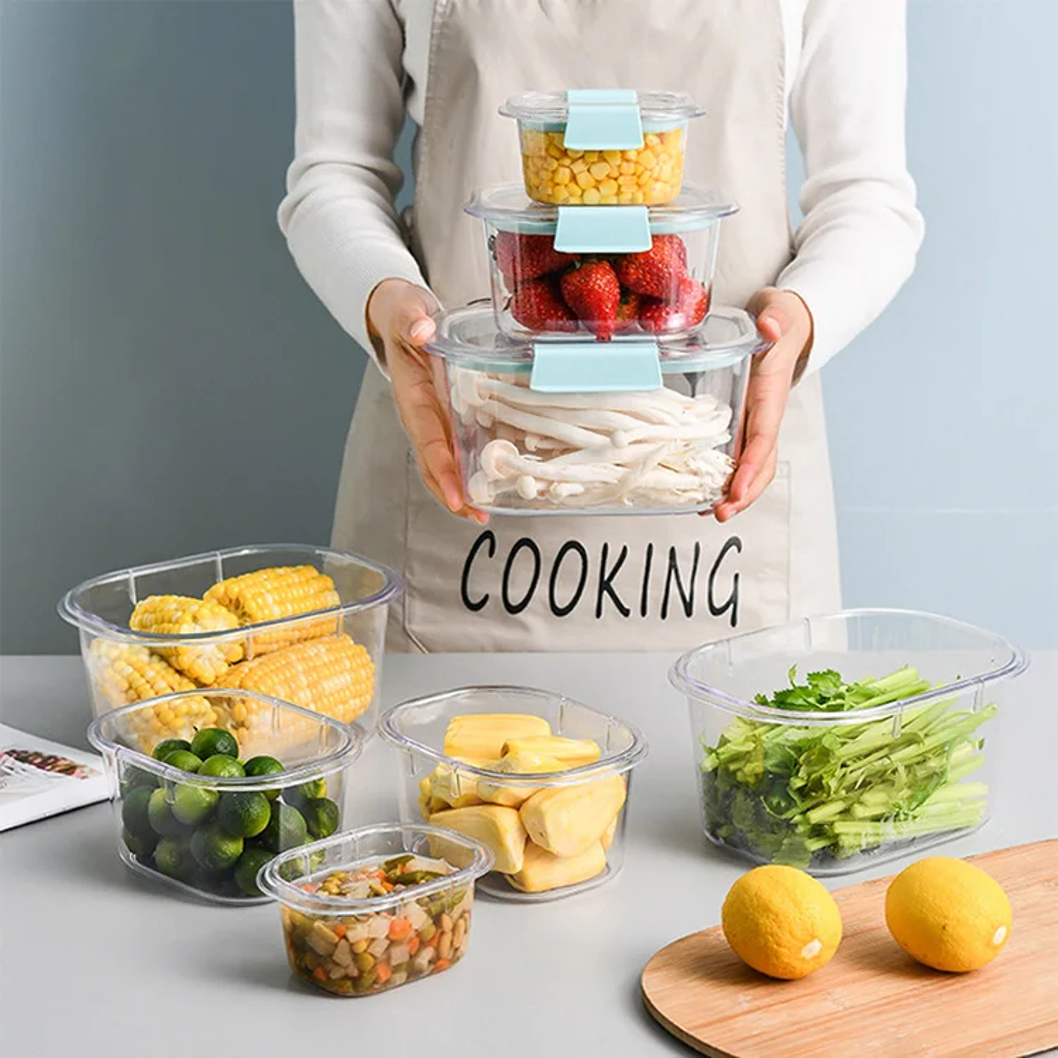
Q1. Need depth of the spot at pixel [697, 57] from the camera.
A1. 179.9 centimetres.

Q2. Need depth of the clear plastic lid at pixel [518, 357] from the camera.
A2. 143.0 centimetres.

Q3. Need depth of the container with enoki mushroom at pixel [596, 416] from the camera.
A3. 143.4 centimetres.

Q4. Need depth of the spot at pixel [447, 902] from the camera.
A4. 129.1 centimetres.

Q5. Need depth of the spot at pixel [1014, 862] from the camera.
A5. 140.9 centimetres.

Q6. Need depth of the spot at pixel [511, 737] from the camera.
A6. 141.7 centimetres.

